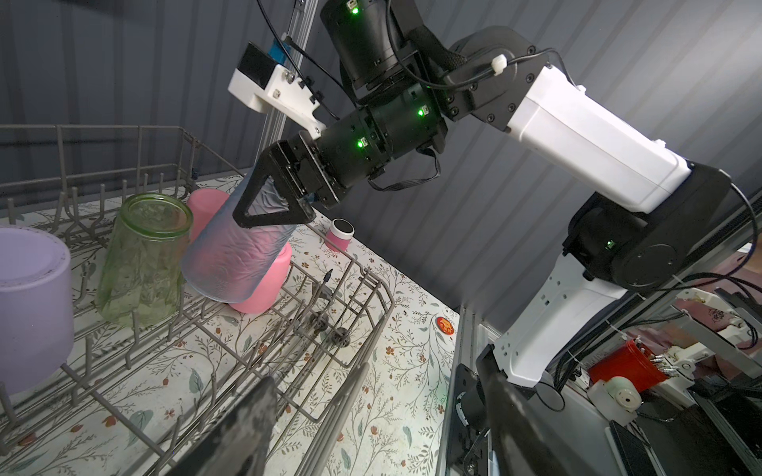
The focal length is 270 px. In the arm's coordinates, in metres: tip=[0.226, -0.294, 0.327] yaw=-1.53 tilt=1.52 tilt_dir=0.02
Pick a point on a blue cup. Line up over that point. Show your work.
Blue cup: pixel (235, 255)
Spot straight below the gripper: below the picture
Offset right in the picture ≈ -0.106 m
Offset up in the picture ≈ 0.165 m
Picture right, in the arm's axes = (cos(yaw), sin(yaw)) = (cos(-1.53), sin(-1.53)) = (0.041, -0.999)
Picture up, in the arm's axes = (-sin(yaw), cos(yaw)) = (0.999, 0.041)
Move = offset right * picture right + offset up * picture up = -0.106 * (0.041, -0.999) + 0.165 * (0.999, 0.041) = (0.160, 0.113) m
New position = tip + move = (0.226, -0.294) + (0.160, 0.113) = (0.386, -0.181) m
Distance to move = sqrt(0.160^2 + 0.113^2) = 0.196 m
Lined up already (within 0.02 m)? 0.196 >= 0.02, so no
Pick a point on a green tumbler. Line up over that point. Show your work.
Green tumbler: pixel (144, 255)
Spot straight below the gripper: below the picture
Offset right in the picture ≈ -0.193 m
Offset up in the picture ≈ 0.174 m
Picture right, in the arm's axes = (cos(yaw), sin(yaw)) = (cos(-1.53), sin(-1.53)) = (0.041, -0.999)
Picture up, in the arm's axes = (-sin(yaw), cos(yaw)) = (0.999, 0.041)
Move = offset right * picture right + offset up * picture up = -0.193 * (0.041, -0.999) + 0.174 * (0.999, 0.041) = (0.166, 0.200) m
New position = tip + move = (0.226, -0.294) + (0.166, 0.200) = (0.392, -0.094) m
Distance to move = sqrt(0.166^2 + 0.200^2) = 0.260 m
Lined up already (within 0.02 m)? 0.260 >= 0.02, so no
